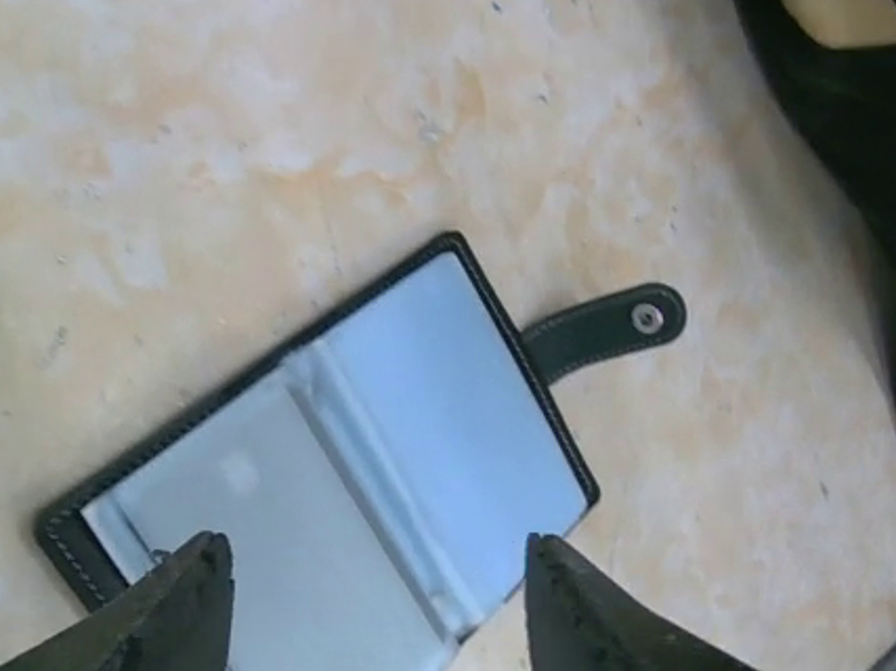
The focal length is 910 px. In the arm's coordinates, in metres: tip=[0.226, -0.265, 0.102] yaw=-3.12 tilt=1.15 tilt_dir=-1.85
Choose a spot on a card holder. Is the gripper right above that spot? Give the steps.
Card holder: pixel (376, 462)
Spot straight below the gripper: (169, 576)
Gap right in the picture ≈ 0.055 m
Gap up in the picture ≈ 0.033 m
Picture right, in the arm's axes = (cos(yaw), sin(yaw)) = (cos(-3.12), sin(-3.12)) = (-1.000, -0.022)
Picture up, in the arm's axes = (-sin(yaw), cos(yaw)) = (0.022, -1.000)
Move = gap right * picture right + gap up * picture up = 0.055 * (-1.000, -0.022) + 0.033 * (0.022, -1.000) = (-0.054, -0.034) m
New position = tip + move = (0.226, -0.265) + (-0.054, -0.034) = (0.172, -0.299) m
Distance to move = sqrt((-0.054)^2 + (-0.034)^2) = 0.064 m
Lined up (within 0.02 m)? 0.064 >= 0.02, so no
